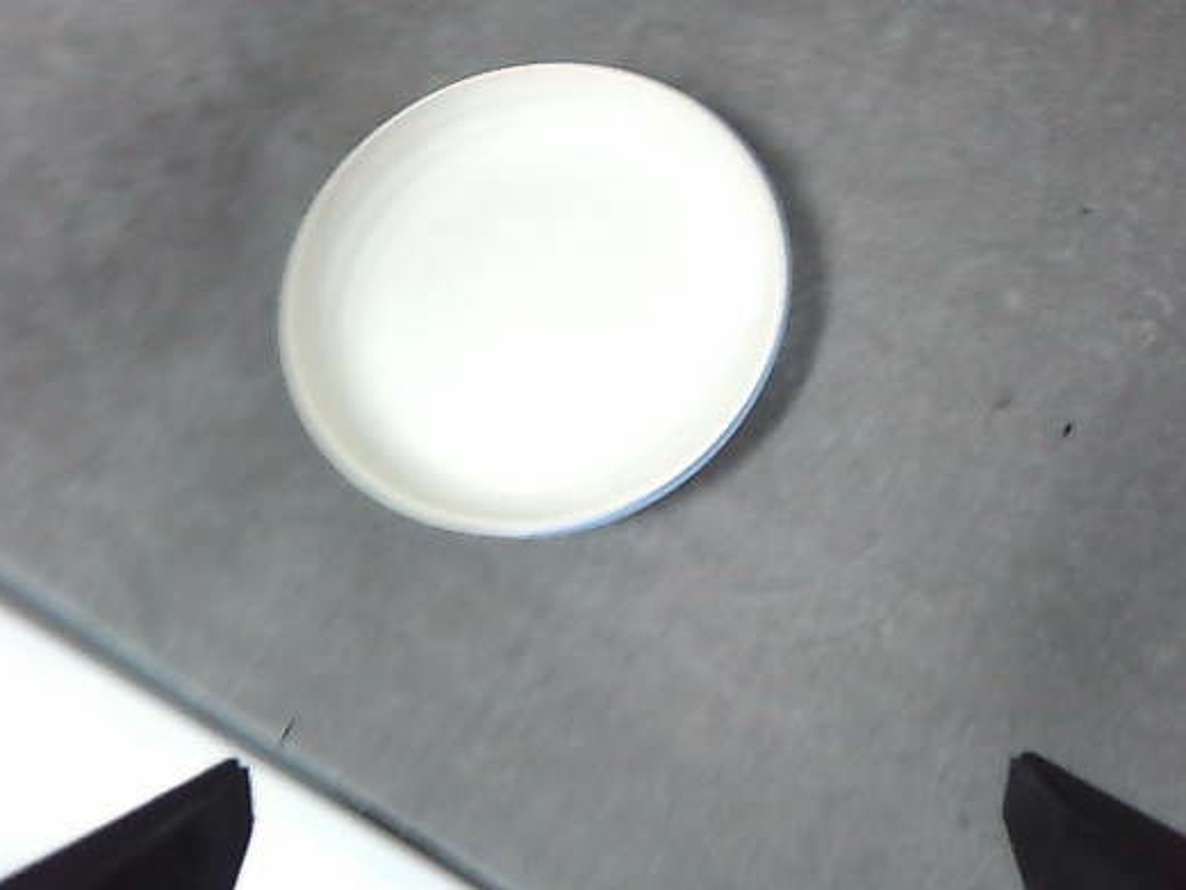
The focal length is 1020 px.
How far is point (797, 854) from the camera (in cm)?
37.1
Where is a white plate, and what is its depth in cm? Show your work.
Location: (536, 285)
Opposite edges: (283, 300), (786, 300)
Size in pixels = 786 − 283 = 503 px
True size ≈ 21.2 cm
Depth = focal length × true size / size in pixels = 1020 × 21.2 / 503 = 43.0 cm
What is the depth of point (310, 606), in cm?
43.4
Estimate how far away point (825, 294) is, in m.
0.408
